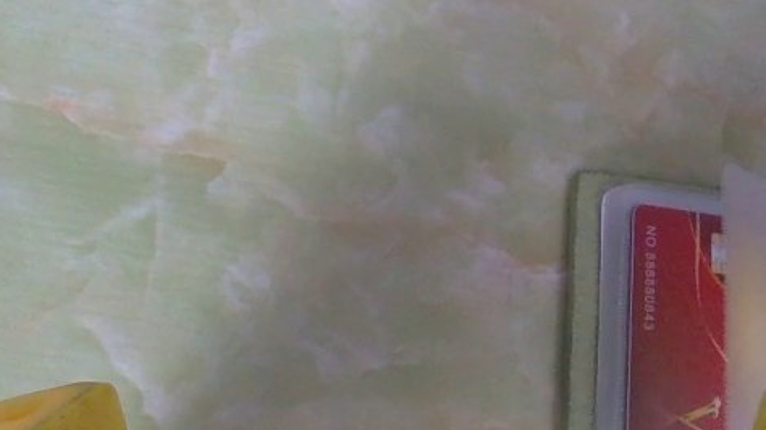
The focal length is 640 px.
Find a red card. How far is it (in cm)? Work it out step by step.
Pixel: (676, 390)
Endpoints: (629, 381), (725, 384)
Span in the image = sqrt((725 - 629)^2 + (384 - 381)^2) = 96 px
Real span: about 2.6 cm
Depth = focal length * real span / span in the image = 640 * 2.6 / 96 = 17.3 cm
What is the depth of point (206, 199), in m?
0.158
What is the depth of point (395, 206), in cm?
16.8
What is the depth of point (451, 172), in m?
0.173
